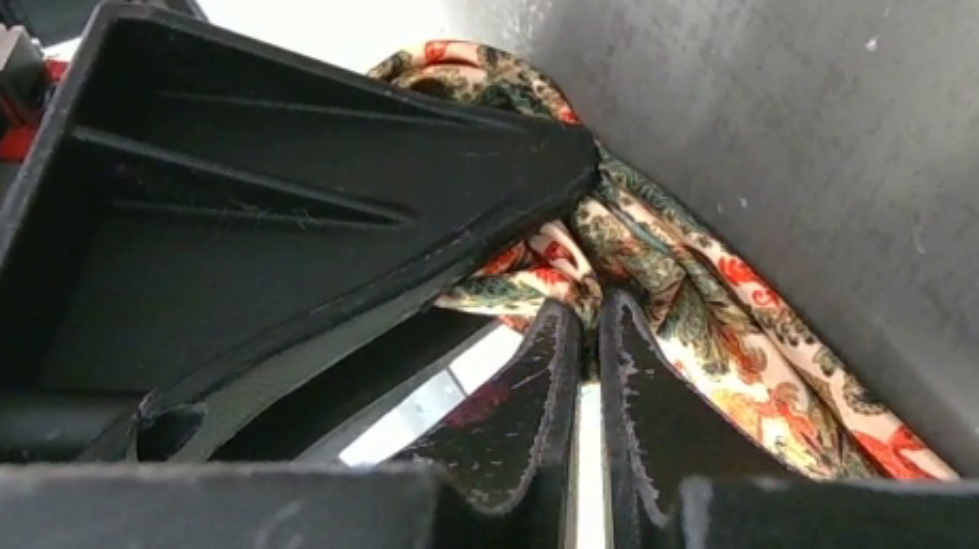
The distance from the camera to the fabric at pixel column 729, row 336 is 5.3 in.
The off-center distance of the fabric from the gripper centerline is 0.8 in right.
